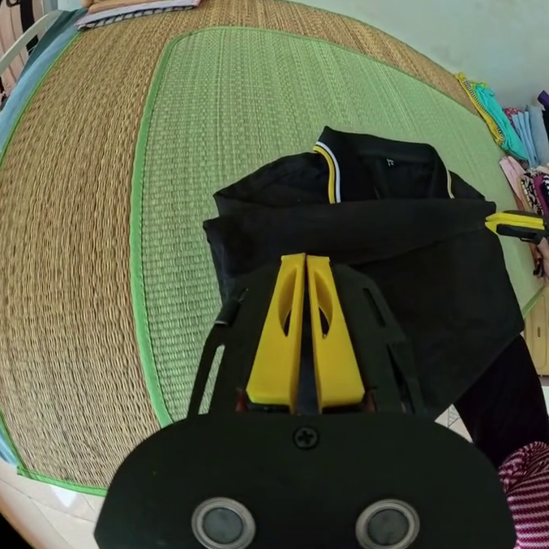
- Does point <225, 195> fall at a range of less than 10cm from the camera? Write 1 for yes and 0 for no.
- 0
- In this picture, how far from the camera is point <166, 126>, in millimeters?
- 190mm or so.
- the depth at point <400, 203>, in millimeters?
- 214mm from the camera.
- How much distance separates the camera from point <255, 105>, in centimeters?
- It's roughly 22.0cm from the lens.
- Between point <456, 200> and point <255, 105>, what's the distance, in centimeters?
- approx 29.6cm
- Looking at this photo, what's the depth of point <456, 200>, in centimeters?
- Depth: 24.2cm.
